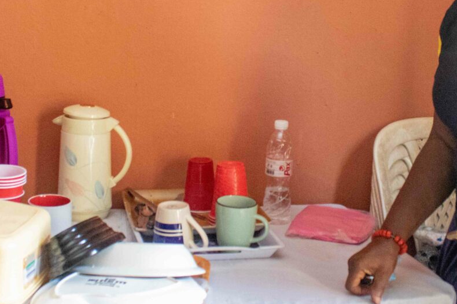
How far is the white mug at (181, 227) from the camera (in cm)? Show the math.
Opposite edges: (153, 236), (207, 236)
Actual size ≈ 11.1 cm
Apparent size = 207 - 153 = 54 px
Focal length ≈ 650 px
Distance from the camera = focal length * actual size / apparent size = 650 * 11.1 / 54 = 133.6 cm
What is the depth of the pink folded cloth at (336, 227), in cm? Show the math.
Opposite edges: (294, 218), (374, 229)
Actual size ≈ 19.8 cm
Apparent size = sqrt((374 - 294)^2 + (229 - 218)^2) = 81 px
Distance from the camera = focal length * actual size / apparent size = 650 * 19.8 / 81 = 158.9 cm
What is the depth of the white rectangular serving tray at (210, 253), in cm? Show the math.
Opposite edges: (137, 241), (283, 241)
Actual size ≈ 30.1 cm
Apparent size = 283 - 137 = 146 px
Distance from the camera = focal length * actual size / apparent size = 650 * 30.1 / 146 = 134.0 cm
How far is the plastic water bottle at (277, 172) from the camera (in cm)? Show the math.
Opposite edges: (279, 119), (275, 224)
Actual size ≈ 28.6 cm
Apparent size = sqrt((279 - 275)^2 + (224 - 119)^2) = 105 px
Distance from the camera = focal length * actual size / apparent size = 650 * 28.6 / 105 = 177.0 cm
